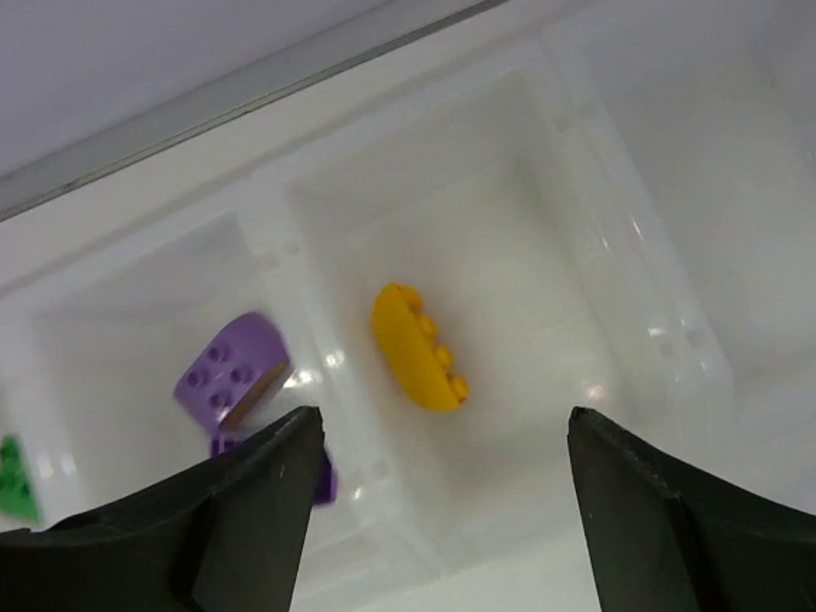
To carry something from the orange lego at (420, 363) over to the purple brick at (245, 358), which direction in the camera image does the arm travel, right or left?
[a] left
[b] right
a
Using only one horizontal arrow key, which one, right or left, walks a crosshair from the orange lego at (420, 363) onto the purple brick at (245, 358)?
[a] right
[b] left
b
